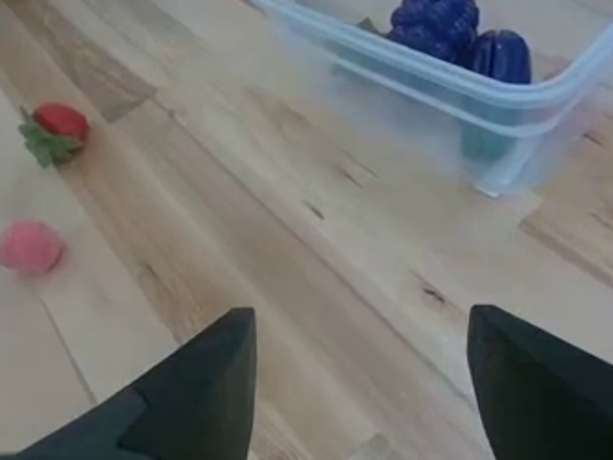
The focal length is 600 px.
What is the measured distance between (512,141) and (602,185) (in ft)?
0.226

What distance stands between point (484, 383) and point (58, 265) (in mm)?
284

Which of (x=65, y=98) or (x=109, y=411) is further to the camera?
(x=65, y=98)

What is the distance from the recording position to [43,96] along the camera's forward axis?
1.390ft

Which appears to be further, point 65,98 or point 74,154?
point 65,98

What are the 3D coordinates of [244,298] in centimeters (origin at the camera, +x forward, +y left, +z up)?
(29.0, 3.0, -3.3)

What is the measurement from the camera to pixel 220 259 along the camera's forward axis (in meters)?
0.306

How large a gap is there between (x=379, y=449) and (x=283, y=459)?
0.039 meters

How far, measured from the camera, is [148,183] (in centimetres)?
35.0

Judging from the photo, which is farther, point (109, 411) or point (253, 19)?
point (253, 19)

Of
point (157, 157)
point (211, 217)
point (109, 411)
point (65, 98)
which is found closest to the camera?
point (109, 411)

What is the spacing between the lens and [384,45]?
244 millimetres

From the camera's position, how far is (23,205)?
0.363m

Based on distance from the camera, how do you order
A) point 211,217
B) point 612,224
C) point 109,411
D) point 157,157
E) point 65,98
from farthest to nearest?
point 65,98 > point 157,157 > point 211,217 > point 612,224 > point 109,411

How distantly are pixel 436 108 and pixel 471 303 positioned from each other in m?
0.087

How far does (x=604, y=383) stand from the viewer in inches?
2.88

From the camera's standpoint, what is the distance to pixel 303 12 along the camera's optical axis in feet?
0.884

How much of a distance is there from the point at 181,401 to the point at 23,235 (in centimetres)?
28.3

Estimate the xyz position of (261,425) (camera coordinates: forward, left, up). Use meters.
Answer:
(0.252, 0.019, -0.082)

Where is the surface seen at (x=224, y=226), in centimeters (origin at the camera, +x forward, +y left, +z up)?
(31.9, 4.4, 0.2)

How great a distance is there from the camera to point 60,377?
286 millimetres

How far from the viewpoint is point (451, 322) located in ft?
0.854

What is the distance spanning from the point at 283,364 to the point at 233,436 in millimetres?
183
